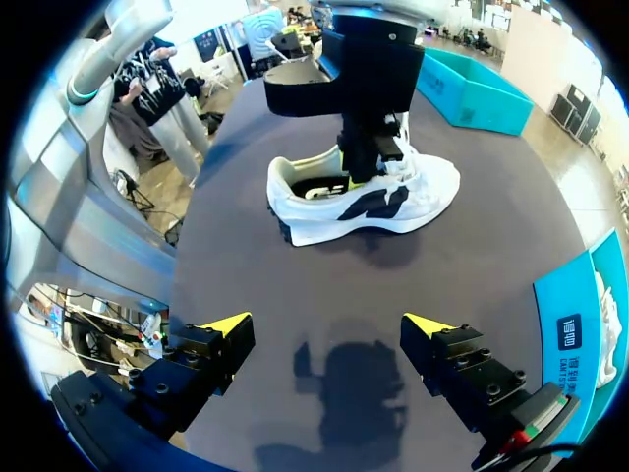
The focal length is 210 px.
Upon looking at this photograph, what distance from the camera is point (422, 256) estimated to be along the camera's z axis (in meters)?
0.273

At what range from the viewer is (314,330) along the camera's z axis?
0.248 m

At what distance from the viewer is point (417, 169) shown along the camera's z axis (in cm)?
23.9

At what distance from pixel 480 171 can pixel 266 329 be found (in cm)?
48.4

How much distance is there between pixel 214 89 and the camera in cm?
290.2

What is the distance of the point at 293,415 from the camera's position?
19.8 centimetres

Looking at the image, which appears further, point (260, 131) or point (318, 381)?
point (260, 131)

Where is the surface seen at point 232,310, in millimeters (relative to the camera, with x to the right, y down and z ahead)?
(-141, 101, 270)

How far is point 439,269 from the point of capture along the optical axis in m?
0.261

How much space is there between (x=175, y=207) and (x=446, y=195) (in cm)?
196.8

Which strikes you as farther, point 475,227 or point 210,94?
point 210,94

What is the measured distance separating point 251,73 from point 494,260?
4008mm

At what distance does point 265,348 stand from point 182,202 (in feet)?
5.877

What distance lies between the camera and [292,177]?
0.258 metres

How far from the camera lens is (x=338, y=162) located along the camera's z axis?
0.266m

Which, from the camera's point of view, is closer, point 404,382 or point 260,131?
point 404,382

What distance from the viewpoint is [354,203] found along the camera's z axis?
239 millimetres

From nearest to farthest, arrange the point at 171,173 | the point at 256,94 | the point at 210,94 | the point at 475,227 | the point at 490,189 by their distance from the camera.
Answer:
the point at 475,227, the point at 490,189, the point at 256,94, the point at 171,173, the point at 210,94

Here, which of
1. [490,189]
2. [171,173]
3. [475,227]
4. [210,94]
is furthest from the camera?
[210,94]

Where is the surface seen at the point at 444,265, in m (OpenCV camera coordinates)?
(0.167, 0.033, 0.262)

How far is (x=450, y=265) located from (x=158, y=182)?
270.0cm

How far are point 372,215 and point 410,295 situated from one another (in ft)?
0.383

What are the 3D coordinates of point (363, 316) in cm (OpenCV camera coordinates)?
(4.5, 9.5, 24.9)
